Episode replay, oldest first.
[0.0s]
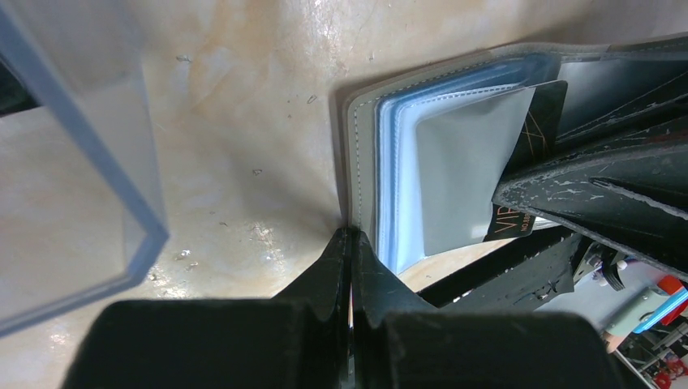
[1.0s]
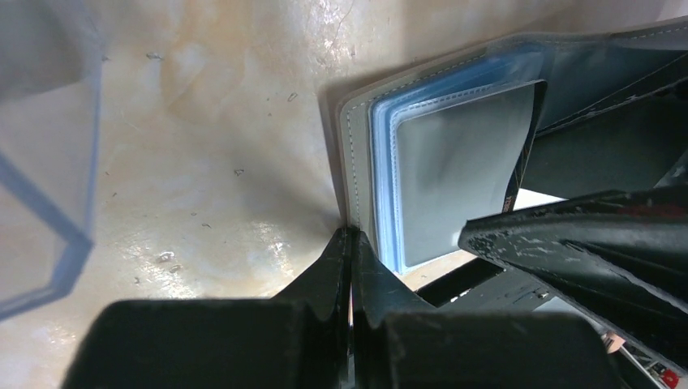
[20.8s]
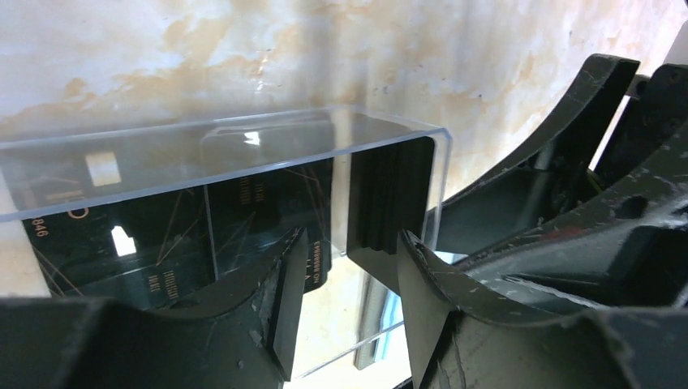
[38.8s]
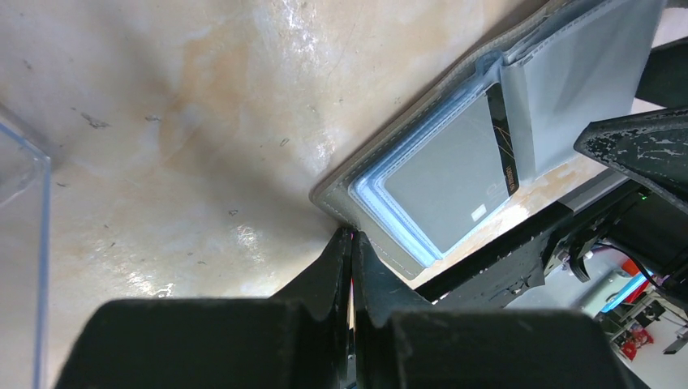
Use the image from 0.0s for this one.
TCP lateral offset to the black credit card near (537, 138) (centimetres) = right by 7.6
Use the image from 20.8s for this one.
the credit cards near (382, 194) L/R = right
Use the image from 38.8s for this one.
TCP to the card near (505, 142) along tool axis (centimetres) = 3.0
